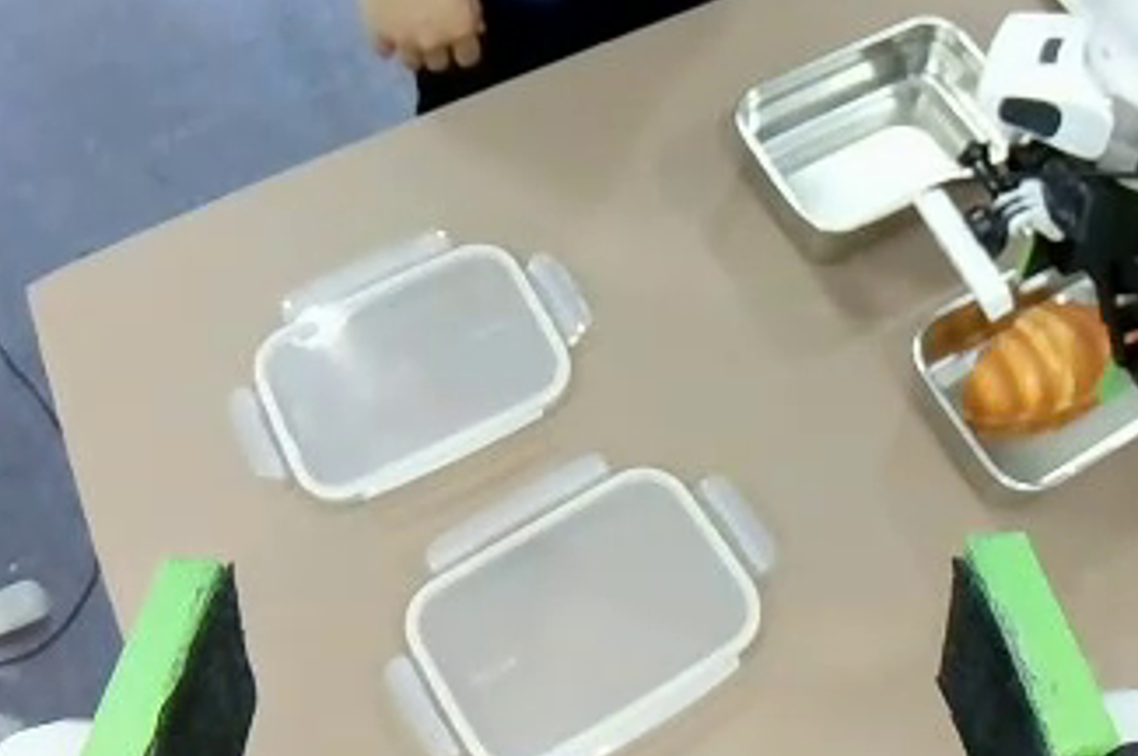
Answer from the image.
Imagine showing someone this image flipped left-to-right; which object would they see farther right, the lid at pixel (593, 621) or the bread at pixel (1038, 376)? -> The lid.
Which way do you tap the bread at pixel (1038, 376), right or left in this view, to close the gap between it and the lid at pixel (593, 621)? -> Left.
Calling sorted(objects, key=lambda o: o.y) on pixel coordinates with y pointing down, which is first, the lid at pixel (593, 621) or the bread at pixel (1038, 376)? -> The bread.
